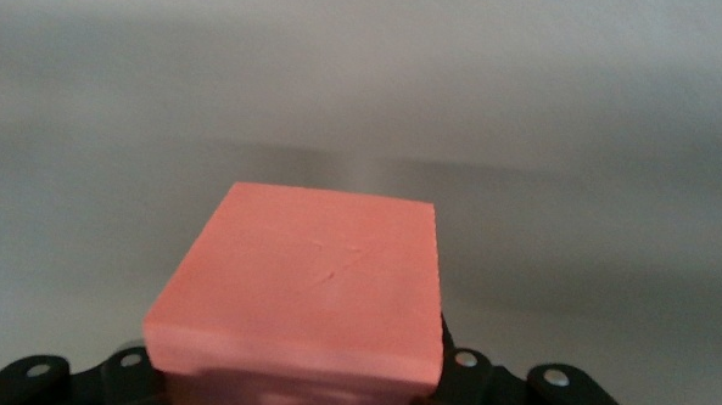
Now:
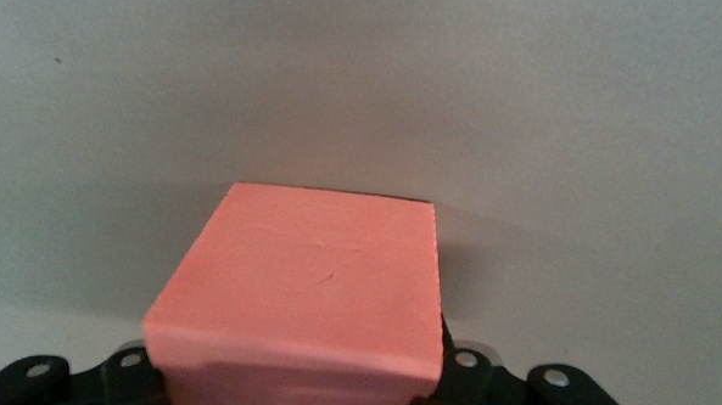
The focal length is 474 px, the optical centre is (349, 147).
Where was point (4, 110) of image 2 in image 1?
hidden
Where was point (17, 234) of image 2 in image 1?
out of view
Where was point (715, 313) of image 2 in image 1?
out of view
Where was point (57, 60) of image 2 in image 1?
hidden
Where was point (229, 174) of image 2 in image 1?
out of view
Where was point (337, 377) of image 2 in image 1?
moved
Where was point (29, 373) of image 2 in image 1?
on the gripper
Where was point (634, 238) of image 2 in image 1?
out of view
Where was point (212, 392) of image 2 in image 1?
on the gripper
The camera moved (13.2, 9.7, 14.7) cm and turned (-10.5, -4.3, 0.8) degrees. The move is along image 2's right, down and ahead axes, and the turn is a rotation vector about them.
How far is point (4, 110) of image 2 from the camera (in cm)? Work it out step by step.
Same point in image 1: hidden, so can't triangulate
Depth: about 14.5 cm
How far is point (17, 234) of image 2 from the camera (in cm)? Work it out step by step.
Same point in image 1: out of view, so can't triangulate
Depth: about 17.0 cm
